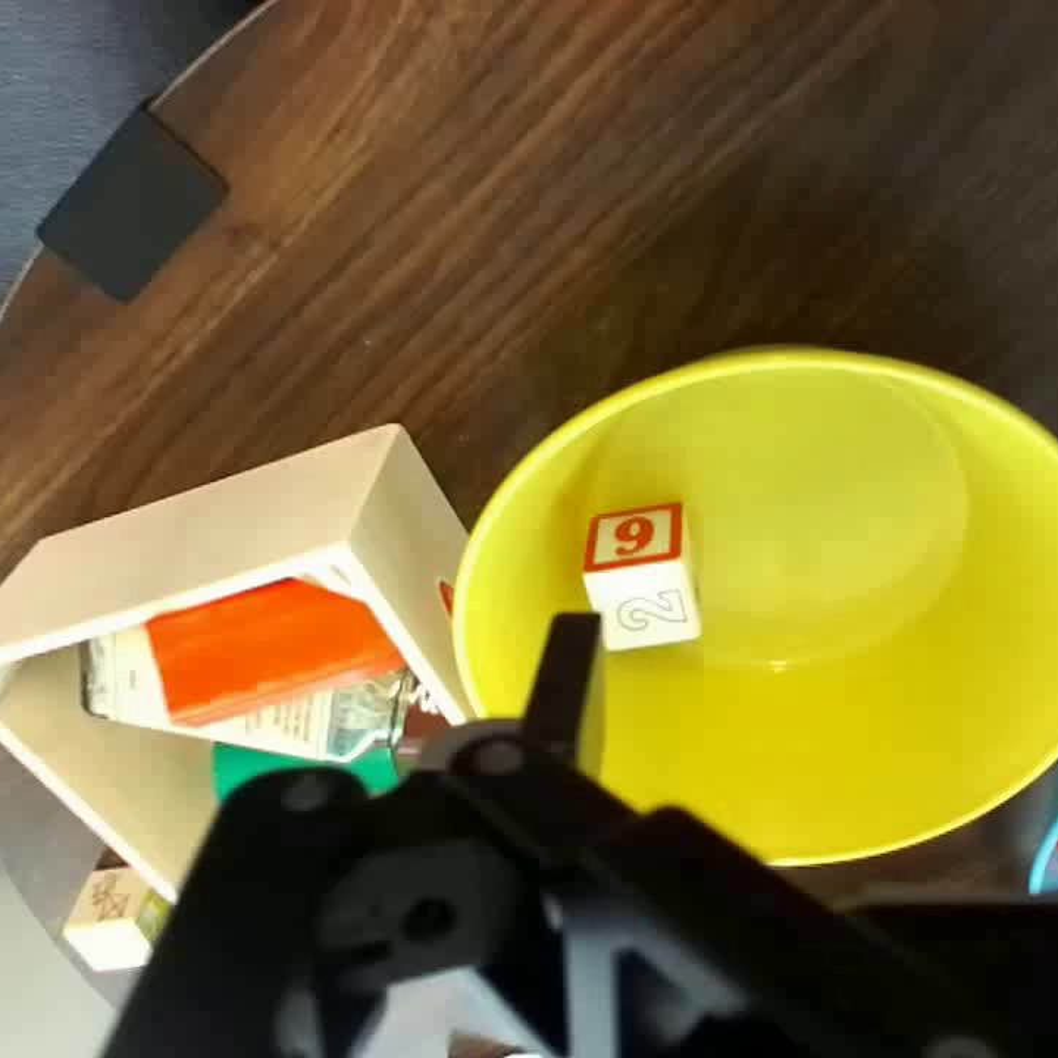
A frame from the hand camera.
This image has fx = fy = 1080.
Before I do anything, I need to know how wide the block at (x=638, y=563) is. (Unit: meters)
About 0.031 meters.

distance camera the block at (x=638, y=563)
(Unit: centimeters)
Close to 30.7 centimeters.

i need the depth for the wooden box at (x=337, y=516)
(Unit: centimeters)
The wooden box at (x=337, y=516) sits about 28.4 centimeters away.

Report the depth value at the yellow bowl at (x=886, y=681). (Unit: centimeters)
Estimated at 35.6 centimeters.

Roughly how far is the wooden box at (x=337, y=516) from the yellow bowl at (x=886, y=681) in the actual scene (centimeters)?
It comes to 18.2 centimeters.

